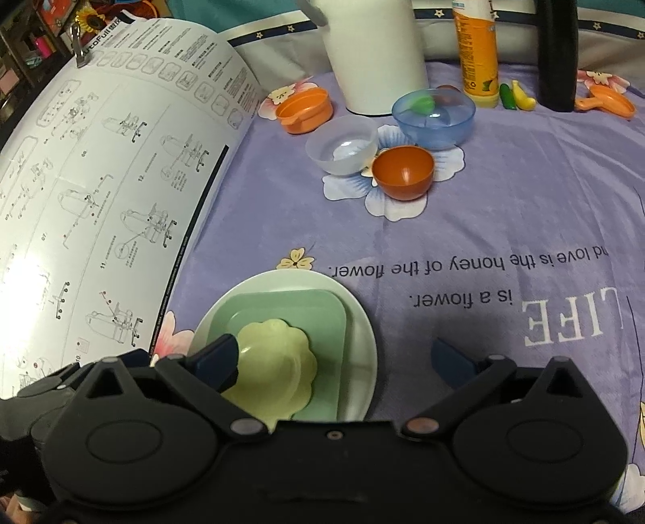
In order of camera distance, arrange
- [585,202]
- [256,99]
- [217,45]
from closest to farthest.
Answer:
[585,202] → [217,45] → [256,99]

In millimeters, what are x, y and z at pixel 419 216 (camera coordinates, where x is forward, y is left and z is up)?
(292, -86, 50)

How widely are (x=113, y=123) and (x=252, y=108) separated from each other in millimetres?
293

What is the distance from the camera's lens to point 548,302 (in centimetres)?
20.4

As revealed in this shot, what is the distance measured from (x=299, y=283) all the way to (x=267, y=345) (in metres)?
0.064

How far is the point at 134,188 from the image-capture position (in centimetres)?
36.1

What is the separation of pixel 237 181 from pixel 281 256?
17.7cm

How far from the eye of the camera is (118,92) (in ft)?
1.123

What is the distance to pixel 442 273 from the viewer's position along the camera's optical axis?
9.91 inches

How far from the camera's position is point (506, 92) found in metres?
0.344

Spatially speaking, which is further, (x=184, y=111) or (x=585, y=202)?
(x=184, y=111)

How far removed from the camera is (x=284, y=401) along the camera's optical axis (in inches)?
8.45

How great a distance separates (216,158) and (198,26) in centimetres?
31.7

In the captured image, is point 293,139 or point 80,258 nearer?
point 80,258

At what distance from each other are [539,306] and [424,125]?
28.6 cm

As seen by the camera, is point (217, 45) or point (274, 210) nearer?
point (274, 210)

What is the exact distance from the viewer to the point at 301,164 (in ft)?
1.315

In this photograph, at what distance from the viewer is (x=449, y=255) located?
259mm

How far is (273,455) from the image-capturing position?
1.88 inches

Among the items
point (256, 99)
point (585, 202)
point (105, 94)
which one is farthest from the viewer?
point (256, 99)

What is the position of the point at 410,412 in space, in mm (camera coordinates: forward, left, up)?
(200, -57, -108)

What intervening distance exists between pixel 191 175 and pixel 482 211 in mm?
421

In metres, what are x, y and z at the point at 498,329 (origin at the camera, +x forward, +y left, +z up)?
(0.210, -0.131, -0.050)
